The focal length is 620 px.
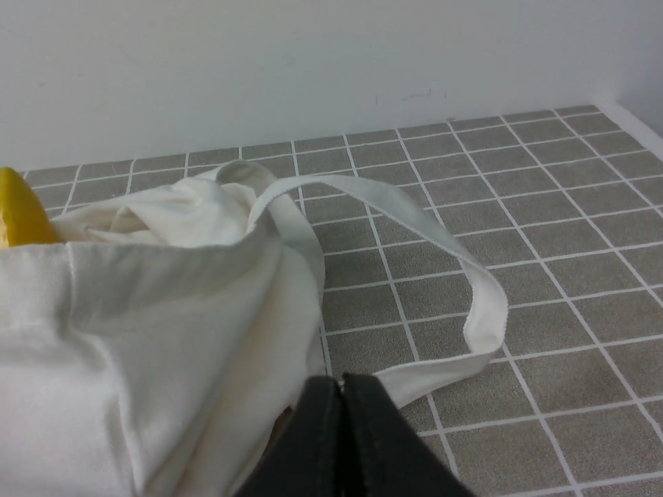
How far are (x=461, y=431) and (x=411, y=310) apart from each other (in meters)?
0.091

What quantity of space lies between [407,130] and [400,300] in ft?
0.794

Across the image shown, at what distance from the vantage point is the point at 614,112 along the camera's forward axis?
567mm

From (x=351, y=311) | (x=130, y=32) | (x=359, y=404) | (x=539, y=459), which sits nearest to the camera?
(x=359, y=404)

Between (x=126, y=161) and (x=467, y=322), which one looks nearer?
(x=467, y=322)

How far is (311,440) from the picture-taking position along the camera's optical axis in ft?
0.292

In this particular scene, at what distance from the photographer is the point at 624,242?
41.7 cm

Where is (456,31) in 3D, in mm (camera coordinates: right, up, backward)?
(103, 180, -527)

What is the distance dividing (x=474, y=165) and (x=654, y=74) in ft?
0.638

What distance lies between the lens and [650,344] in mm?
344

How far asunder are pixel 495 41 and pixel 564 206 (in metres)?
0.165

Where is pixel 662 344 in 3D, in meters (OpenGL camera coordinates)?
(0.179, -0.052, -0.342)

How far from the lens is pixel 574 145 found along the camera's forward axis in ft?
1.733

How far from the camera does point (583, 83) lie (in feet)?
1.857

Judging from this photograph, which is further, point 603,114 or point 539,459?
point 603,114

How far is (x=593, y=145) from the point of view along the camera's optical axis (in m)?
0.525

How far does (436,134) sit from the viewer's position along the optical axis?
0.569m

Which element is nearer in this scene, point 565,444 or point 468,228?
point 565,444

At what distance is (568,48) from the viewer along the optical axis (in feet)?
1.783

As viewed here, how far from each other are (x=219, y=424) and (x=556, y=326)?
8.07 inches

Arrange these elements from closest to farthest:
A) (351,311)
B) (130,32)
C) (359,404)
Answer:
(359,404), (351,311), (130,32)

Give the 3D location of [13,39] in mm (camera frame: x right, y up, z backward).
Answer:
(-256, 168, -506)

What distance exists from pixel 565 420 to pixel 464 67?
341mm
